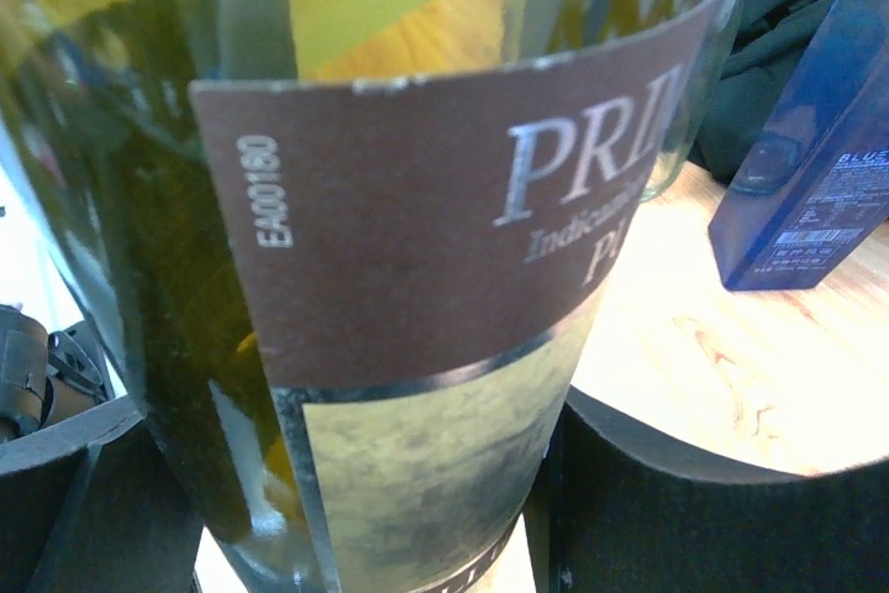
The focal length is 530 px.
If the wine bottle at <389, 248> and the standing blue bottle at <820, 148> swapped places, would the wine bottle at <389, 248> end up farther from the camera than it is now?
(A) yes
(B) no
A

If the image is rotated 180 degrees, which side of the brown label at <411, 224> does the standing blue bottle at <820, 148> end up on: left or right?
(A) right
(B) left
B

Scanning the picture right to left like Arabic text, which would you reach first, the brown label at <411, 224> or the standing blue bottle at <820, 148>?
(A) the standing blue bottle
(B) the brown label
A

